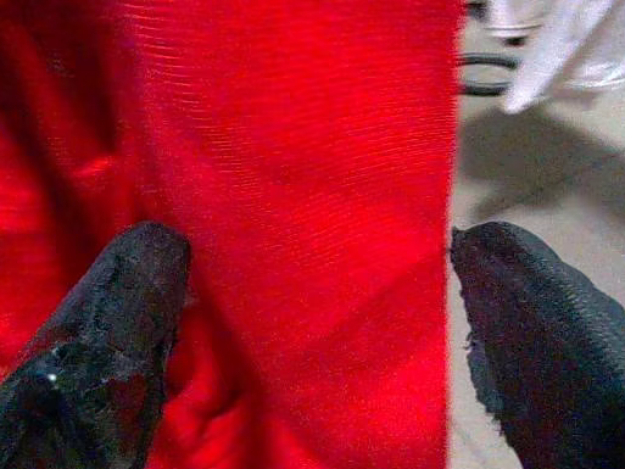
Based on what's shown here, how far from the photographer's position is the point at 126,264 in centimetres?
7.7

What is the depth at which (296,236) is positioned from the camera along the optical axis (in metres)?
0.102

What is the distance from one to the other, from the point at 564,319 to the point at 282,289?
0.057 metres

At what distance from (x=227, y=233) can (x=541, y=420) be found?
2.52 inches

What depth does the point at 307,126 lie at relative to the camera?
90 mm

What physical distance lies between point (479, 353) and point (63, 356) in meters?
0.068

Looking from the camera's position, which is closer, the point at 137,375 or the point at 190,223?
the point at 137,375

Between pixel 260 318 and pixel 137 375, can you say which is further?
pixel 260 318

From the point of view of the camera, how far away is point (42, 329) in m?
0.065

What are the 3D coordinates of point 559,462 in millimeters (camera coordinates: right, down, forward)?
(33, 30, 68)

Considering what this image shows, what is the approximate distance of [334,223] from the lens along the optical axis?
10.2cm

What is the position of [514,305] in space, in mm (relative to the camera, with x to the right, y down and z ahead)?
(32, 11, 79)

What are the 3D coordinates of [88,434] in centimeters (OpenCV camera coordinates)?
(-2.8, 2.5, 6.1)

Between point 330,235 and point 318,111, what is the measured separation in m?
0.027

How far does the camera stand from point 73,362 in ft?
0.200

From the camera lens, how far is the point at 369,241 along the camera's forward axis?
0.349ft

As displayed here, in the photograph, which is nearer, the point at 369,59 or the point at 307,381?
the point at 369,59

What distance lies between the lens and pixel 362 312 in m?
0.119

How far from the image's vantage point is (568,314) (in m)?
0.069

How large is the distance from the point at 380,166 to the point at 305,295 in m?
0.033
